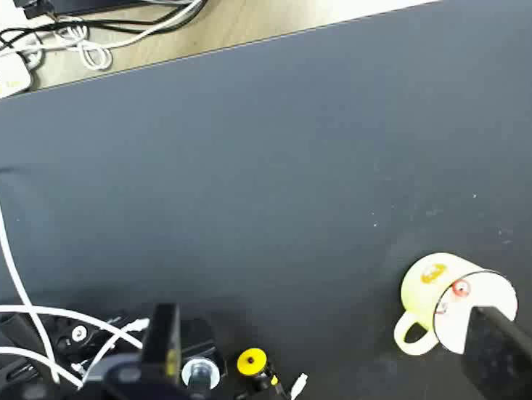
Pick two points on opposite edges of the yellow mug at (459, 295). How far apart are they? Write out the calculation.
Physical size ≈ 10.4 cm
Endpoints: (450, 350), (465, 259)
Size in the image = √((465 − 450)² + (350 − 259)²) = 92 px
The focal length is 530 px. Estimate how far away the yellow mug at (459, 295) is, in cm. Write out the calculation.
Distance from the camera = focal length × physical size ÷ size in the image = 530 × 10.4 ÷ 92 = 59.9 cm
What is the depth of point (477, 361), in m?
0.153
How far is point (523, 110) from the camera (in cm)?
58.5
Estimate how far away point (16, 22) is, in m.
1.336
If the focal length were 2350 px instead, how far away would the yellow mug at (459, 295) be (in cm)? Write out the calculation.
Distance from the camera = focal length × physical size ÷ size in the image = 2350 × 10.4 ÷ 92 = 265.7 cm
